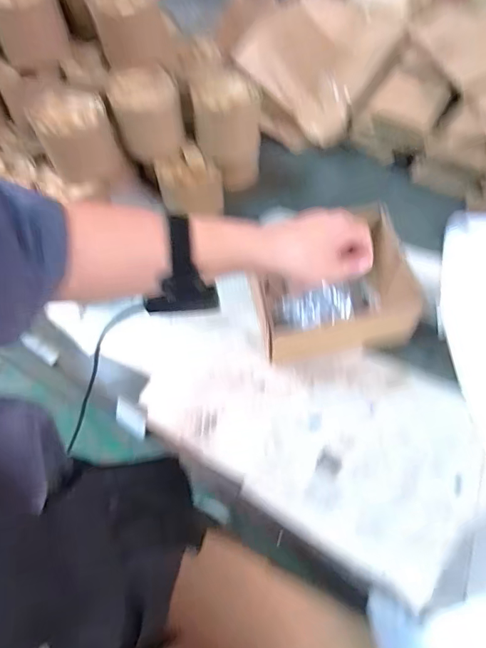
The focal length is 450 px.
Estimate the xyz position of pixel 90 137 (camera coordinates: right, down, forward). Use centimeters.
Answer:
(-19.3, -23.7, 56.9)

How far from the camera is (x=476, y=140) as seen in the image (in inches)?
24.47

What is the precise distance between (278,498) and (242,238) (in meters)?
0.291

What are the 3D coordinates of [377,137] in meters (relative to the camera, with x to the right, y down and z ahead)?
(0.218, -0.304, 0.726)

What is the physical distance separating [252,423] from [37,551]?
299 mm

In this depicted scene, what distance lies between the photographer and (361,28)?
2.605 ft

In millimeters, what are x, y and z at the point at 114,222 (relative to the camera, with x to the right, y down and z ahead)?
(-104, -82, 363)

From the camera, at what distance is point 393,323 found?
1.717ft

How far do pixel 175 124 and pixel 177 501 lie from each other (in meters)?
0.498

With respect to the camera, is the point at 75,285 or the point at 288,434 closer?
the point at 75,285

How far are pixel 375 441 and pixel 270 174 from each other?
0.485 metres

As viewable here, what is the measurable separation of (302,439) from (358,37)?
0.713 metres

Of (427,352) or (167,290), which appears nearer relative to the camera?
(167,290)

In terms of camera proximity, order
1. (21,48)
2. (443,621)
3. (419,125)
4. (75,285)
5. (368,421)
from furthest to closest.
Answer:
(419,125), (21,48), (368,421), (443,621), (75,285)

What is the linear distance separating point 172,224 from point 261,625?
552 millimetres

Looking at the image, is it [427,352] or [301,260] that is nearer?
[301,260]

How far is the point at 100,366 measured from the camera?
56.6 cm

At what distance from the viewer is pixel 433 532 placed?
18.50 inches

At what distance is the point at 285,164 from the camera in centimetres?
76.9

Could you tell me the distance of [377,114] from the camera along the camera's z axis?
716 millimetres

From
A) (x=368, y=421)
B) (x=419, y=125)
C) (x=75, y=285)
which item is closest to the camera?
(x=75, y=285)

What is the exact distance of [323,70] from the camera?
842 millimetres

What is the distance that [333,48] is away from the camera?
2.649ft
